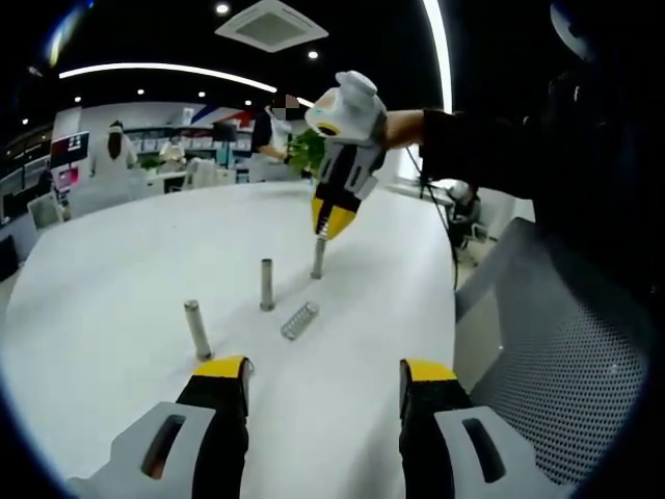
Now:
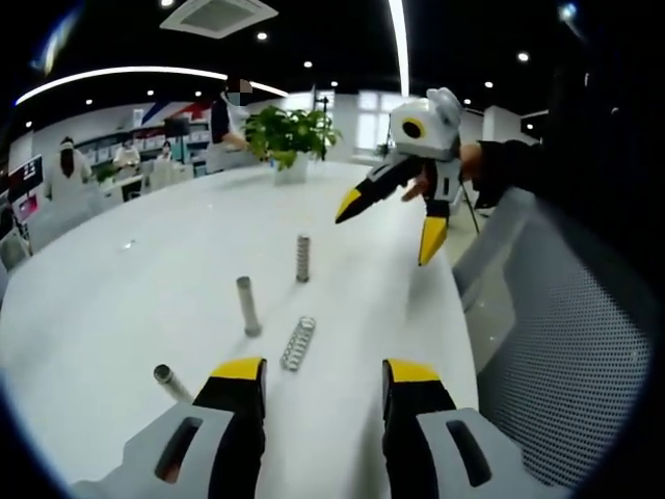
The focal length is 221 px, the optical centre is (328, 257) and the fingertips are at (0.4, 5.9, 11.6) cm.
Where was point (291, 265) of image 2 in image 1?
[308, 264]
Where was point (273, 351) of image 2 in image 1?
[279, 322]
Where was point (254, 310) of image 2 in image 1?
[271, 289]
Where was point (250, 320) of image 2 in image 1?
[266, 297]
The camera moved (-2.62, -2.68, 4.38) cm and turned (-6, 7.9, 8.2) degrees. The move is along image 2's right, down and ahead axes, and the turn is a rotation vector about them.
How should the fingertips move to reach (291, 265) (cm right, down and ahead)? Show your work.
Same point in image 1: (308, 264)
Lens distortion: small
With the camera's turn undone = (308, 264) rotated by (6, -7.9, -8.2) degrees = (276, 246)
Disparity in y = 246 - 265 = -19 px
Pixels from centre = 246 - 257 = -11 px
Depth = (focal length * move down - pixels from centre * move ahead) / disparity = (221 * (-2.68) - (-11) * 4.38) / (-19) = (-592.28 - (-48.18)) / (-19) = -544.1 / (-19) = 28.6 cm
Right of the camera = (x - centre x) * depth / focal length = (291 - 328) * 28.6 / 221 = -4.8 cm
Down from the camera = (y - centre y) * depth / focal length = (265 - 257) * 28.6 / 221 = 1.0 cm
Offset = (right, down, depth) - fingertips = (-4.8, 1.0, 28.6) - (0.4, 5.9, 11.6) = (-5.2, -4.9, 17.0) cm
Between the fingers? no
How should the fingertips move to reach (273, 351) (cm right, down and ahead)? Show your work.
Same point in image 1: (279, 322)
Lens distortion: too large to triangulate
Depth by eye ≈ 17.0 cm
Right of the camera ≈ -4.6 cm
Down from the camera ≈ 7.9 cm
Offset = (right, down, depth) - fingertips = (-4.6, 7.9, 17.0) - (0.4, 5.9, 11.6) = (-5.0, 2.0, 5.4) cm
Between the fingers? no
